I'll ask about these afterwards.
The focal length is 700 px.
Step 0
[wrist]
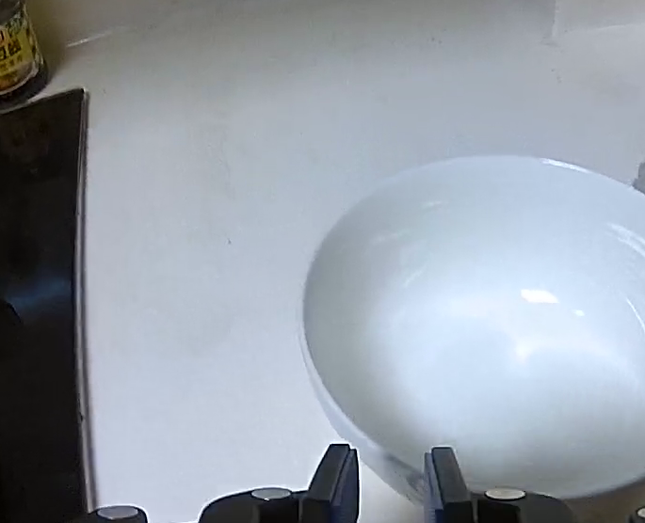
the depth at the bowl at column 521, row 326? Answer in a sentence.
The bowl at column 521, row 326 appears at a camera distance of 302 mm.
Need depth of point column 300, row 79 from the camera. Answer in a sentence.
The scene depth at point column 300, row 79 is 468 mm.
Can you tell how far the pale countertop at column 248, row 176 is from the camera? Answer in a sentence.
The photo places the pale countertop at column 248, row 176 at a depth of 403 mm.
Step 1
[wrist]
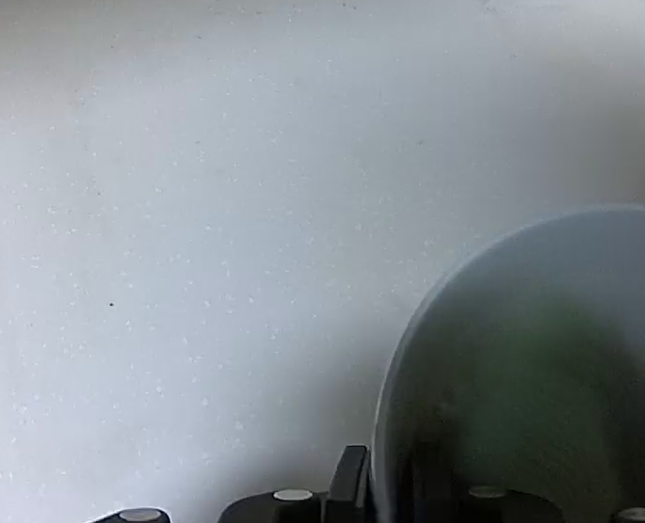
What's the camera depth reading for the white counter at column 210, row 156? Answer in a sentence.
The camera is separated from the white counter at column 210, row 156 by 282 mm.
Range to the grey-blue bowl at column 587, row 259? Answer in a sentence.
The depth of the grey-blue bowl at column 587, row 259 is 171 mm.
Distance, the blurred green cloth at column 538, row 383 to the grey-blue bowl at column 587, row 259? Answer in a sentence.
The distance of the blurred green cloth at column 538, row 383 from the grey-blue bowl at column 587, row 259 is about 35 mm.
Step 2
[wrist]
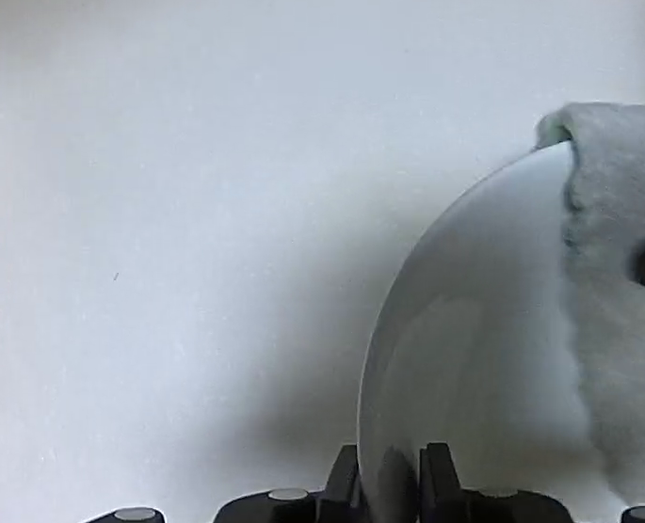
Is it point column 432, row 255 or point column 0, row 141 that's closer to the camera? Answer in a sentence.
Of point column 0, row 141 and point column 432, row 255, the one nearer the lens is point column 432, row 255.
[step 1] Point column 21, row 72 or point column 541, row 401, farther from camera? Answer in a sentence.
As for point column 21, row 72 and point column 541, row 401, the farther away is point column 21, row 72.
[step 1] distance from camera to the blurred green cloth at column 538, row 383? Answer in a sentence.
Seen from the camera, the blurred green cloth at column 538, row 383 lies at a depth of 174 mm.
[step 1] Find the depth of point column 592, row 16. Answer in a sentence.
Along the camera's viewing axis, point column 592, row 16 is 394 mm out.
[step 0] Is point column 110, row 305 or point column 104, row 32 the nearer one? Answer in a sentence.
Of point column 104, row 32 and point column 110, row 305, the one nearer the lens is point column 110, row 305.
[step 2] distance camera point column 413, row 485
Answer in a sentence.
The estimated depth of point column 413, row 485 from the camera is 144 mm.
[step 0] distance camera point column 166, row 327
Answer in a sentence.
Relative to the camera, point column 166, row 327 sits at a depth of 333 mm.
